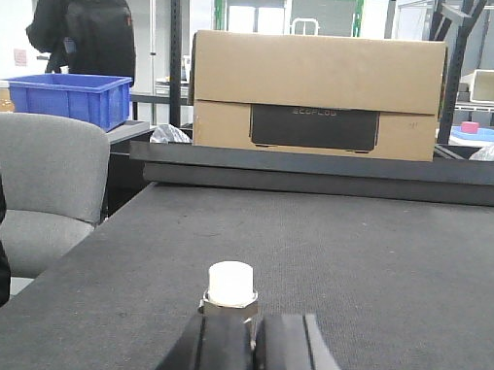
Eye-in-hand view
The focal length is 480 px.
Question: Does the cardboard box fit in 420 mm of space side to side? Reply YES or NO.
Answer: YES

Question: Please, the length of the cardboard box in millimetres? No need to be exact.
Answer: 448 mm

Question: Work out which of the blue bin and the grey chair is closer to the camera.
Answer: the grey chair

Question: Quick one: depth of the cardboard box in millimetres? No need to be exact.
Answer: 863 mm

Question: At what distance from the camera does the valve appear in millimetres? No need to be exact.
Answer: 385 mm

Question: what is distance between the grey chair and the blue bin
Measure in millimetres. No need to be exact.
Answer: 384 mm

